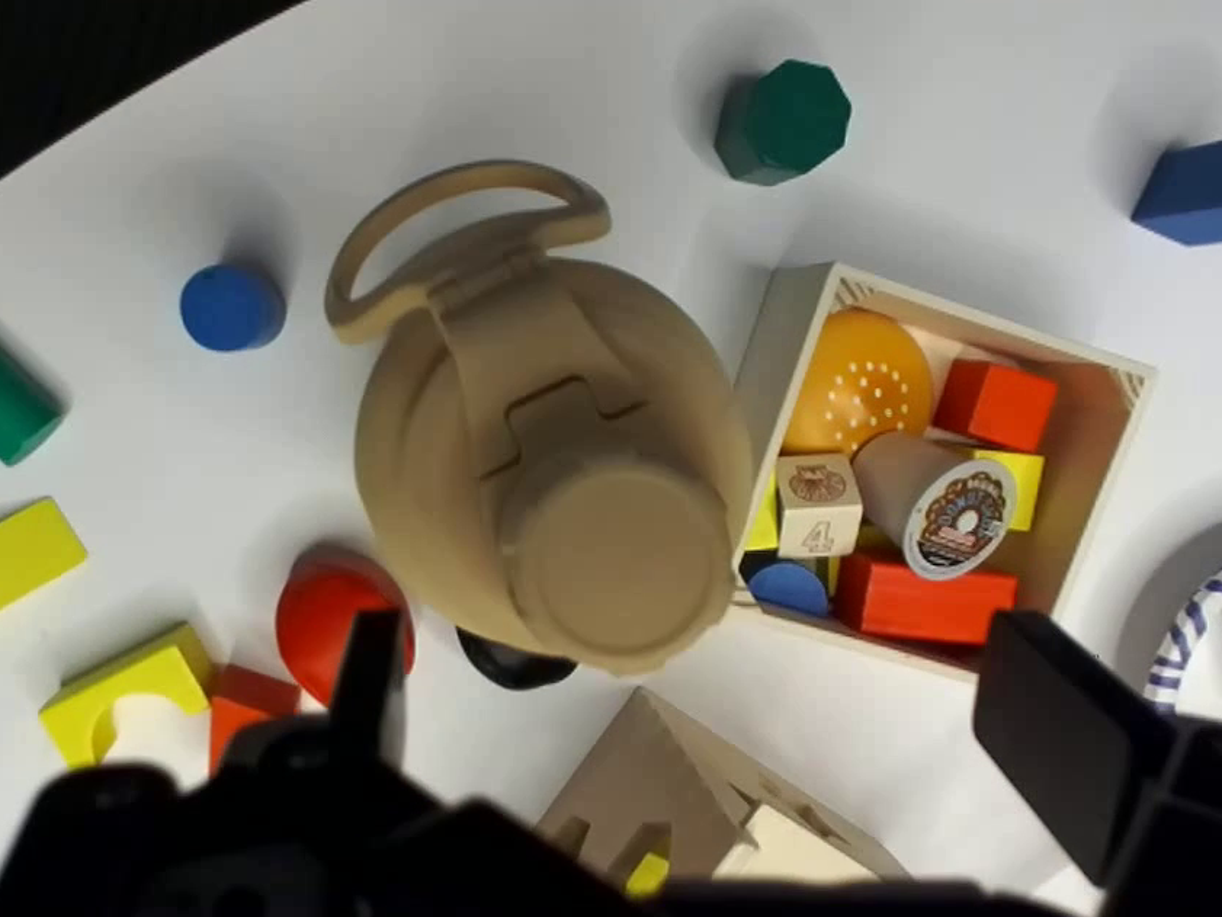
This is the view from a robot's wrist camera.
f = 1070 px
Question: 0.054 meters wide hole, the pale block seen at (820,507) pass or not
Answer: Yes

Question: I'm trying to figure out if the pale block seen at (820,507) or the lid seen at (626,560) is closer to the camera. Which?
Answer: Looks like the lid.

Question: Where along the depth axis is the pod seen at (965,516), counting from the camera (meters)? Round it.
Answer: Depth: 0.40 meters.

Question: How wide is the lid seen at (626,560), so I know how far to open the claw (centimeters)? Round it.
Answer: It measures about 4 centimeters.

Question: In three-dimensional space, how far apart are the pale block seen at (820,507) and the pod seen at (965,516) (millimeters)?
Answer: They're about 52 millimeters apart.

